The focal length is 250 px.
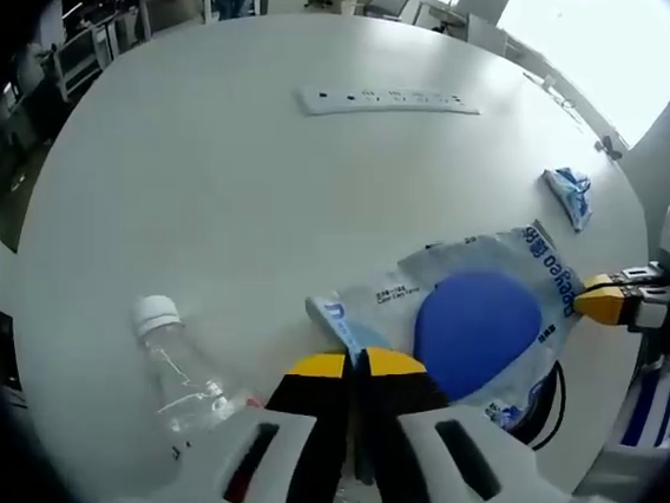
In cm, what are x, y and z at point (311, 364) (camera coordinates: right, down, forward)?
(-1.0, 4.7, 9.7)

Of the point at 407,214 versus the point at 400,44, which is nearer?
the point at 407,214

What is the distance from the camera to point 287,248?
0.168 metres

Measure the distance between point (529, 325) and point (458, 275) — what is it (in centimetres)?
6.6

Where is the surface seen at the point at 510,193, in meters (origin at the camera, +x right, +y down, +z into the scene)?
(0.206, -0.068, 0.235)

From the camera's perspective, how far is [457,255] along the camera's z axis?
155mm

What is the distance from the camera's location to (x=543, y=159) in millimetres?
302

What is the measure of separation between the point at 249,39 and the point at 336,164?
1.328 feet

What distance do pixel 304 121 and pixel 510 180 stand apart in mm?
256

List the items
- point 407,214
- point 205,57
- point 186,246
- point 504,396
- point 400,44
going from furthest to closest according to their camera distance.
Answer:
point 400,44
point 205,57
point 407,214
point 186,246
point 504,396

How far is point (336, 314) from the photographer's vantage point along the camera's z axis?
12.2 cm

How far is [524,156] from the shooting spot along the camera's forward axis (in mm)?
286

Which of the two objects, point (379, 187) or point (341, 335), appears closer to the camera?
point (341, 335)

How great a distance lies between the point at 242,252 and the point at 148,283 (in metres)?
0.078

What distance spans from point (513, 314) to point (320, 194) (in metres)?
0.168

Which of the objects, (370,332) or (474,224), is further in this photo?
(474,224)

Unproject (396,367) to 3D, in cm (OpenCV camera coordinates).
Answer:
(2.3, 4.6, 8.8)

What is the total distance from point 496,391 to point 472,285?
2.83 inches

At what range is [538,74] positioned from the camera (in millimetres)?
1204

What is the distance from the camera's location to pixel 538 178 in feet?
0.876

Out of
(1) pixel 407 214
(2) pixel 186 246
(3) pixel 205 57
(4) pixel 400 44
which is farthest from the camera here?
(4) pixel 400 44

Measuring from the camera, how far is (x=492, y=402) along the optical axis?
105 mm

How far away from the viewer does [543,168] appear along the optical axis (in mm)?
287
